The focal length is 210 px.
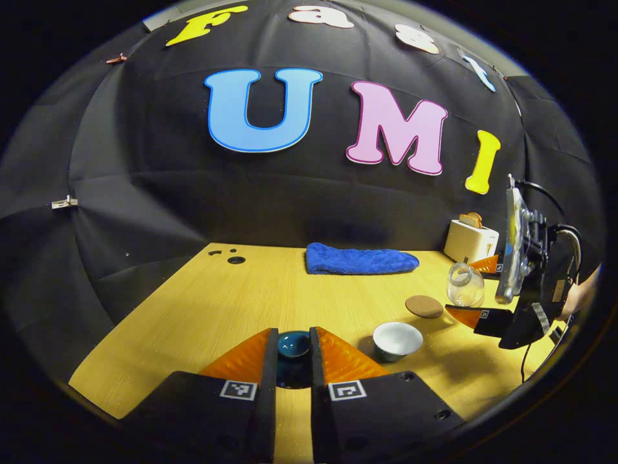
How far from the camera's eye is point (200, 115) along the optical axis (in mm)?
437

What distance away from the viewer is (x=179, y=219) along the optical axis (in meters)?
0.593

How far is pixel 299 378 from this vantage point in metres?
0.085

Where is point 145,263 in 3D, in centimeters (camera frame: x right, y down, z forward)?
(-58.1, 12.5, 55.8)

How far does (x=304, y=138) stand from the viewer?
51.7 centimetres

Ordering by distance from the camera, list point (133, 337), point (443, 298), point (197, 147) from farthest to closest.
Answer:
point (197, 147), point (443, 298), point (133, 337)

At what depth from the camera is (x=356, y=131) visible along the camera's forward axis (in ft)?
1.695

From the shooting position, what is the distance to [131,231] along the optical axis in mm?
502

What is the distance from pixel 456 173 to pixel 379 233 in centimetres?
40.7

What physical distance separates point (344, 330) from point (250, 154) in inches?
21.08

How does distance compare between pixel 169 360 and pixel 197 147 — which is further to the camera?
pixel 197 147

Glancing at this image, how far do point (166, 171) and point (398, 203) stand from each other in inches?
29.58

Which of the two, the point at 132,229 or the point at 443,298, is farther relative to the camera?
the point at 132,229

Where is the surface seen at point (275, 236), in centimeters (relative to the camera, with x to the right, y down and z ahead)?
(-11.0, 1.8, 66.7)

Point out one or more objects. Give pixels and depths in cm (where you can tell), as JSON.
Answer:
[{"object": "white cup", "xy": [397, 339], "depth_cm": 25.4}, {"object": "round coaster", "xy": [424, 307], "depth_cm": 39.2}, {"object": "blue cloth", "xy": [359, 261], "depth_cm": 61.0}, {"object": "toaster", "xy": [470, 241]}, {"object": "dark blue lid", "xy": [294, 345], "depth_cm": 11.0}]

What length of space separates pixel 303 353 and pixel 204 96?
669mm

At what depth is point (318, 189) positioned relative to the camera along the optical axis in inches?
23.45

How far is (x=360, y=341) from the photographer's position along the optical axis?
299 mm
